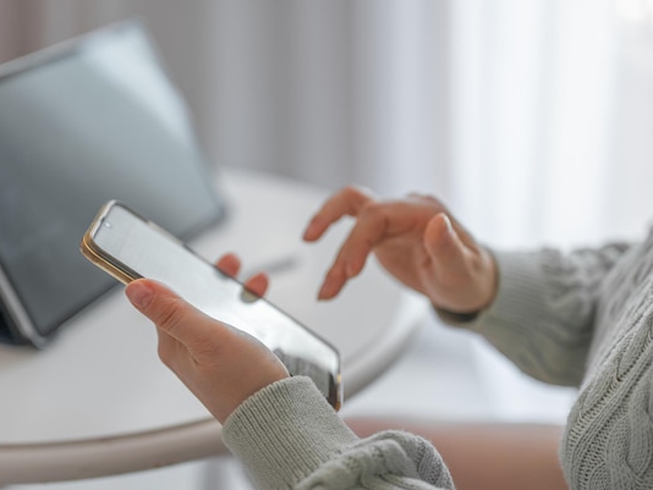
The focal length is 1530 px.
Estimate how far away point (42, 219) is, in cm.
98.8
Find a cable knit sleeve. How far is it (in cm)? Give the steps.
Position in the image: (547, 309)
Edge pixels: (517, 365), (582, 249)
Span in pixels = √((582 - 517)² + (365 - 249)²) = 133 px
Real span ≈ 8.8 cm
Distance from the camera = focal length · real span / span in pixels = 1530 · 8.8 / 133 = 101.2 cm
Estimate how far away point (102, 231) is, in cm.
84.0
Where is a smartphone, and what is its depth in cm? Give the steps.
Position in the image: (208, 291)
Edge pixels: (93, 220), (340, 374)
Span in pixels = √((340 - 93)² + (374 - 220)²) = 291 px
Real span ≈ 16.8 cm
Distance from the camera = focal length · real span / span in pixels = 1530 · 16.8 / 291 = 88.3 cm
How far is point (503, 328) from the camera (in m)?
1.009
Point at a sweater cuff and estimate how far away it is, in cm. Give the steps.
Position in the image: (514, 291)
Edge pixels: (482, 331), (536, 254)
Span in pixels = √((536 - 482)² + (331 - 254)²) = 94 px
Real span ≈ 6.2 cm
Distance from the camera = focal length · real span / span in pixels = 1530 · 6.2 / 94 = 100.9 cm
